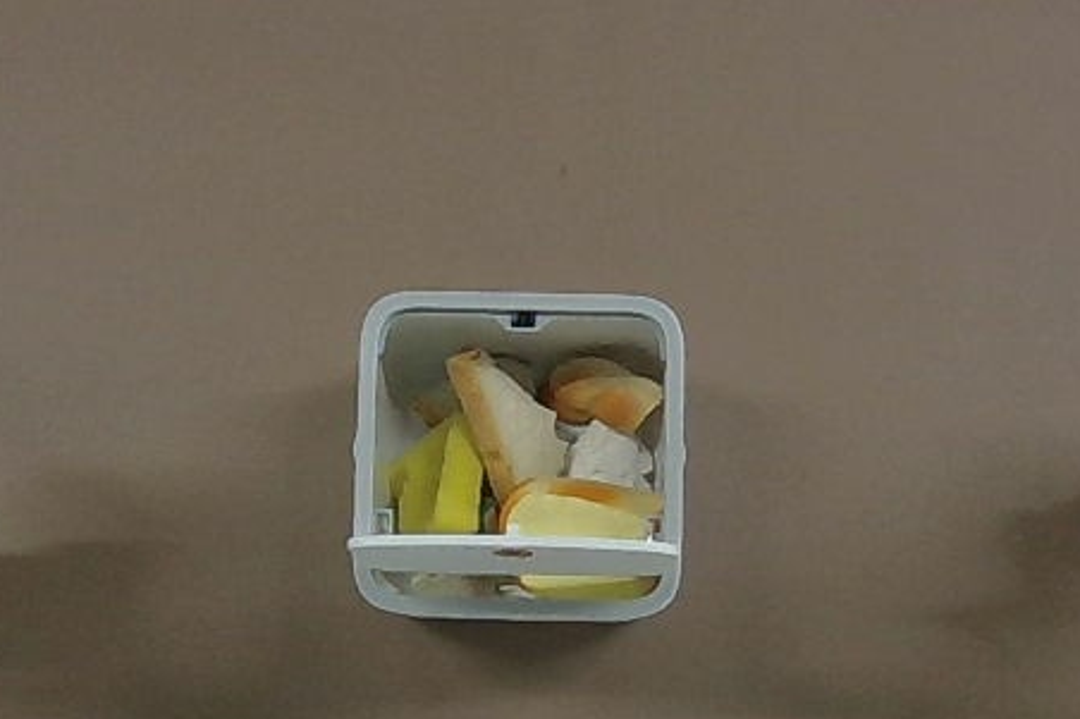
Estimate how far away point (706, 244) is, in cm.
89.6
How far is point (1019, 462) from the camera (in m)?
0.887
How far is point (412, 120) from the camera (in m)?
0.908
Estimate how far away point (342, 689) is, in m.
0.860
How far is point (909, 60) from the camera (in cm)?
92.0
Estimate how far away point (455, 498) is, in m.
0.815
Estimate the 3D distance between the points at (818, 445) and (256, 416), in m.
0.304
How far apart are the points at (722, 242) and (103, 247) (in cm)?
33.8
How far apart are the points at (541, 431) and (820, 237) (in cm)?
19.6
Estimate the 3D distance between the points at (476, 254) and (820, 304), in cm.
19.0
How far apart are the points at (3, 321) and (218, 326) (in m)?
0.117
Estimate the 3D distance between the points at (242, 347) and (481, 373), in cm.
15.0
